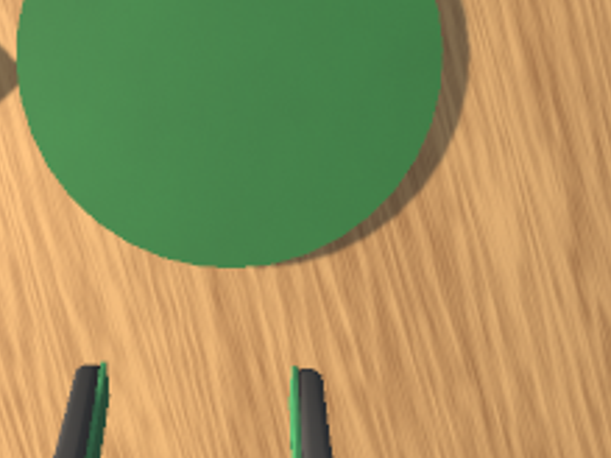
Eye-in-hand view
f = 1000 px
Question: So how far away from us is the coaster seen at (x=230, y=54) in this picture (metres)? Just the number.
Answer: 0.223

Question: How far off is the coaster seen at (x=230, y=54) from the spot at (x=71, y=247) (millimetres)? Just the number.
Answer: 59

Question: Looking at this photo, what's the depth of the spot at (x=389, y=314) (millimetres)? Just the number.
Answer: 238

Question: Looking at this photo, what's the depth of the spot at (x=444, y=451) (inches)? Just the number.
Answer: 9.6

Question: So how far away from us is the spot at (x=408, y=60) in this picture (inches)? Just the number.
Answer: 8.8

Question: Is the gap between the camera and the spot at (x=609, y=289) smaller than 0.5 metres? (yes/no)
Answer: Yes.

